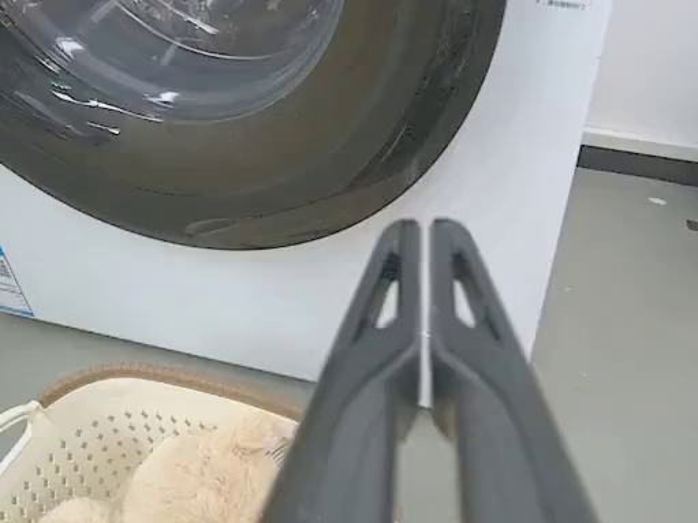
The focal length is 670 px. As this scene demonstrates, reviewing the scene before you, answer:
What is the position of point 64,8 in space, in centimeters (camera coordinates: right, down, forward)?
(-22.4, -20.0, 53.6)

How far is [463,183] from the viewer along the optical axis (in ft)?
1.581

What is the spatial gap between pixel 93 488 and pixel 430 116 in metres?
0.422

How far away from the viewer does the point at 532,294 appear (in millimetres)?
534

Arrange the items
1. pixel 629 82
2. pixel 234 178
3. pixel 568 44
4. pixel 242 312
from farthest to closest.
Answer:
pixel 629 82 > pixel 242 312 > pixel 234 178 > pixel 568 44

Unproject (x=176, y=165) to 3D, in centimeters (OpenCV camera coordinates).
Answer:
(-13.0, -7.4, 52.2)

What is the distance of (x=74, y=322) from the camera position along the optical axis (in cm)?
76.4

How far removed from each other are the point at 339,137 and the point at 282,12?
0.109 meters

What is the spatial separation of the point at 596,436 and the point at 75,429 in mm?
485

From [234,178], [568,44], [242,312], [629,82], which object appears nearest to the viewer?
[568,44]

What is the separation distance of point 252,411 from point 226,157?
0.200 metres

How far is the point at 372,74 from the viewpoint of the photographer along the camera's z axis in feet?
1.360

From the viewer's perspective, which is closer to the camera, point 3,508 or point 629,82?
point 3,508

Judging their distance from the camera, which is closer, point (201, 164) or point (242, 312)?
point (201, 164)

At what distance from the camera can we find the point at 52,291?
2.417 ft

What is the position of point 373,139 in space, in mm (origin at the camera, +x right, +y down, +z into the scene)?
(16, -80, 438)

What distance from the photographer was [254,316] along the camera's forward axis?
660 millimetres

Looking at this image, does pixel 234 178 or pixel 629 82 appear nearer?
pixel 234 178

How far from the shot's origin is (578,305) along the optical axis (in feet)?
2.688

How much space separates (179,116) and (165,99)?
3.0 cm

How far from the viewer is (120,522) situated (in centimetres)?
52.9

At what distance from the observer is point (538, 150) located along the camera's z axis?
0.444 m

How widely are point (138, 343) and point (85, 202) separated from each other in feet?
0.846
